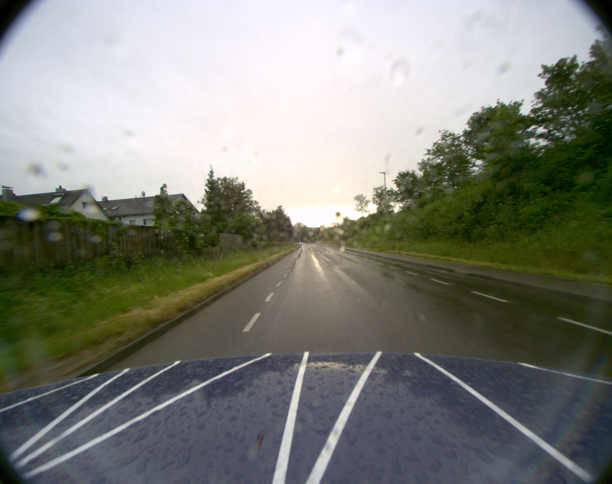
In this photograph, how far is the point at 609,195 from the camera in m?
9.15

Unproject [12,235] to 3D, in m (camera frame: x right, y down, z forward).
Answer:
(-7.66, -0.22, 5.59)

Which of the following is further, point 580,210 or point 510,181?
point 510,181

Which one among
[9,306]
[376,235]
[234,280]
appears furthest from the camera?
[376,235]

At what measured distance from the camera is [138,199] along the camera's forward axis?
1574 inches

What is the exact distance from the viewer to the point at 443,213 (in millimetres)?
17180

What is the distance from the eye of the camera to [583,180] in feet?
35.6

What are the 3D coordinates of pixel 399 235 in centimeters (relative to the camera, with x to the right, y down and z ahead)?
(964, -96, 2241)

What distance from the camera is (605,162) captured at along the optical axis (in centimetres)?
1037

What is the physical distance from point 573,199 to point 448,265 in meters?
6.74

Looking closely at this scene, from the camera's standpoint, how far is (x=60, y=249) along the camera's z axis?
6.66 meters

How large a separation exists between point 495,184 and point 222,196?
2938cm

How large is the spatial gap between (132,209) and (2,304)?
39183 millimetres

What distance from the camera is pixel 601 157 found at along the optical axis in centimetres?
1018

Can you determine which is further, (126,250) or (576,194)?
(576,194)

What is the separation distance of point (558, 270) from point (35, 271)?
15909mm

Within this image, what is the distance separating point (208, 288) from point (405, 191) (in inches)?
1348

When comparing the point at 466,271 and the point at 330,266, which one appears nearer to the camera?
the point at 466,271

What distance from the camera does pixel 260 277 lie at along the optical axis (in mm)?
10551

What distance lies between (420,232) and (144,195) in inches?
1813

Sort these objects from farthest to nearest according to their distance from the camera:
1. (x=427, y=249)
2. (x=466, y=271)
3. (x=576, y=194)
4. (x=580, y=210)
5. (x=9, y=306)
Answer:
(x=427, y=249)
(x=576, y=194)
(x=580, y=210)
(x=466, y=271)
(x=9, y=306)

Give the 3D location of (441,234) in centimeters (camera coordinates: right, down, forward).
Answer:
(1045, -80, 1671)

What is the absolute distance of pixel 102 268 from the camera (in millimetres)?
7138
